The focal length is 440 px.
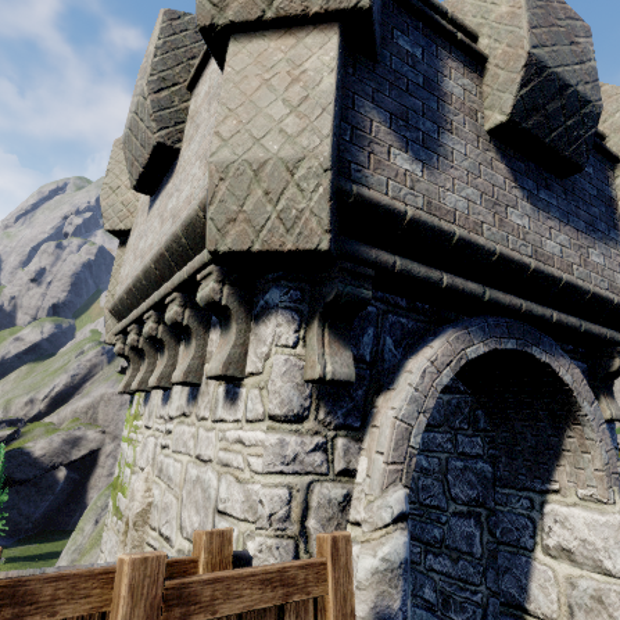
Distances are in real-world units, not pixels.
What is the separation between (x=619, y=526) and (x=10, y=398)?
252 ft

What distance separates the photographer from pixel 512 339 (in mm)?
4193

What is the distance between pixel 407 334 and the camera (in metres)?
3.85

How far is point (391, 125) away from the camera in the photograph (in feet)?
11.5

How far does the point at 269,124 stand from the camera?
3.06 m

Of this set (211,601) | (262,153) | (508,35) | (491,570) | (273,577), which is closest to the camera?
(211,601)

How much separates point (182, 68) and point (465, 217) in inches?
149

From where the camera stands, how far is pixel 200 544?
2.19m

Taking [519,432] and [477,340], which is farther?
[519,432]

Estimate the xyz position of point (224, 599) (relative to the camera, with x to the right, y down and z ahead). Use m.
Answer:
(-0.37, 1.25, 2.00)

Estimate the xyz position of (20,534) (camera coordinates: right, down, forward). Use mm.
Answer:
(-33149, 25673, 53903)

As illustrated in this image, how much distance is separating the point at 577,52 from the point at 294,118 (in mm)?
3621

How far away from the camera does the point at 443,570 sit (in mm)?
6250

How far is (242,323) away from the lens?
3.49m

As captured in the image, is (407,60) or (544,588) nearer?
(407,60)

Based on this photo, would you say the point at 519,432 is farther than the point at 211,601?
Yes

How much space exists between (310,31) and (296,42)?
134mm

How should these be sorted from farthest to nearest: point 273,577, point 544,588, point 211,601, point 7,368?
point 7,368, point 544,588, point 273,577, point 211,601

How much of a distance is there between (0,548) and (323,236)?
218 centimetres

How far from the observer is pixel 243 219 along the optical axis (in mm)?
3043

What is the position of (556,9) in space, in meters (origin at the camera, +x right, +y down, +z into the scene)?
(2.62, -3.19, 4.44)

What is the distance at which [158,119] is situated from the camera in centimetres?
492

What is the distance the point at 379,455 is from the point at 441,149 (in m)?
2.61
